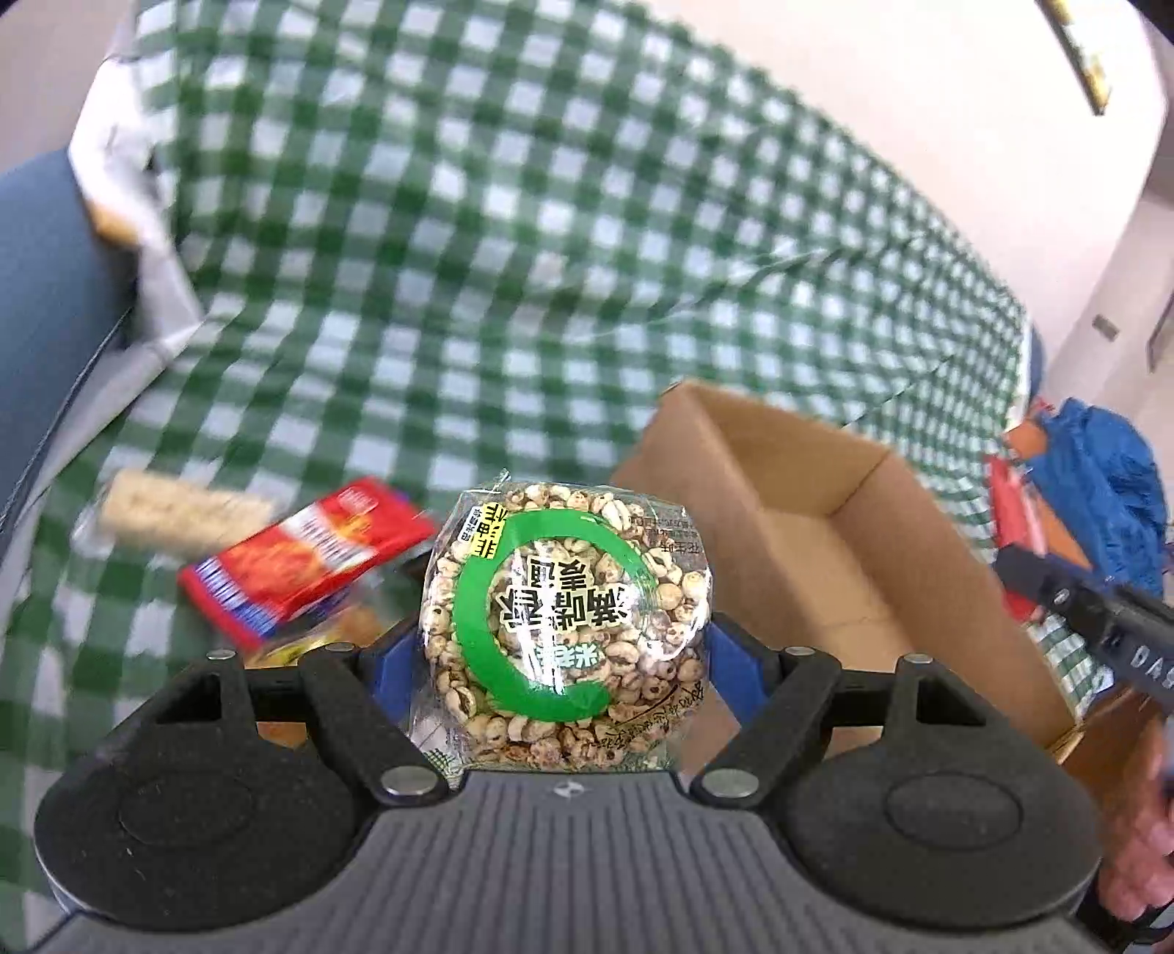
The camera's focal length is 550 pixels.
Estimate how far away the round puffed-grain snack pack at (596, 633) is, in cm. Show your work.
Actual size ~ 7.0 cm
Opposite edges: (420, 614), (704, 646)
Apparent size = sqrt((704 - 420)**2 + (646 - 614)**2) = 286 px
Depth = focal length * actual size / apparent size = 550 * 7.0 / 286 = 13.5 cm
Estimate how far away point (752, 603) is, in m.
0.265
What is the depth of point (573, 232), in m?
0.515
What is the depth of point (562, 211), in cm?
50.3
